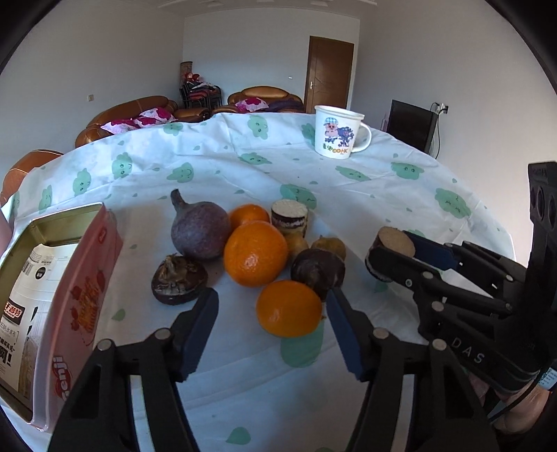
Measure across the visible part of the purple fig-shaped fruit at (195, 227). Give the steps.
Real span ≈ 4.3 cm
Endpoints: (184, 256), (205, 201)
Span in pixels = √((205 - 184)² + (256 - 201)²) = 59 px
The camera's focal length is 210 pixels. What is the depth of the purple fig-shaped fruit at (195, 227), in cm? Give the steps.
Depth = focal length × real span / span in pixels = 210 × 4.3 / 59 = 15.3 cm
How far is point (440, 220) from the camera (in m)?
0.24
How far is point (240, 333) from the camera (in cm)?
12.5
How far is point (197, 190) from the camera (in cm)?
25.8
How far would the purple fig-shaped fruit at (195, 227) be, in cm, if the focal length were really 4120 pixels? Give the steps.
Depth = focal length × real span / span in pixels = 4120 × 4.3 / 59 = 300.3 cm
